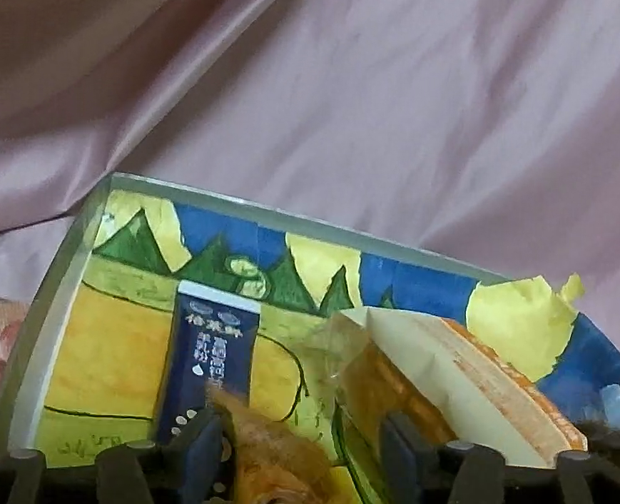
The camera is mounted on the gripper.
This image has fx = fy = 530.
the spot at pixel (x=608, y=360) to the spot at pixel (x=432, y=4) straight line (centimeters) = 30
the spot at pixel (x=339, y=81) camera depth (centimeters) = 40
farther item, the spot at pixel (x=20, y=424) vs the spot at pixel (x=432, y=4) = spot at pixel (x=432, y=4)
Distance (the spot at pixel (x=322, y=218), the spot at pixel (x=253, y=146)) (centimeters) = 8
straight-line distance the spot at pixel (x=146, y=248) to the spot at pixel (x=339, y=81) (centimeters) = 20
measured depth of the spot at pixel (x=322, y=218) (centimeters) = 42
